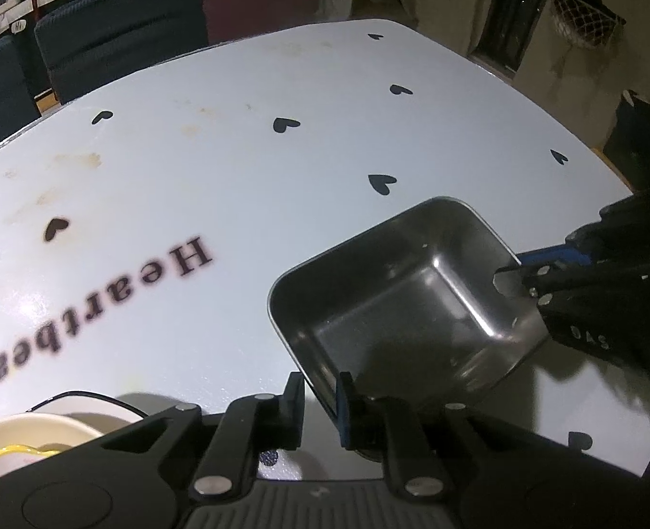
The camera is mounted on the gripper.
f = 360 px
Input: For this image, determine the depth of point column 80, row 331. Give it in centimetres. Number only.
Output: 20.1
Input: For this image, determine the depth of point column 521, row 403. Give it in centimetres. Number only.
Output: 19.7
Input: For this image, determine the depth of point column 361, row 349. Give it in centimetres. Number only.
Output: 21.5
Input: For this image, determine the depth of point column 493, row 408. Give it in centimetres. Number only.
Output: 19.5
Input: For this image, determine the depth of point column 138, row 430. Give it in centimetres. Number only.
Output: 7.4
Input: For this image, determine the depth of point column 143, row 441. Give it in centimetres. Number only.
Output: 7.3
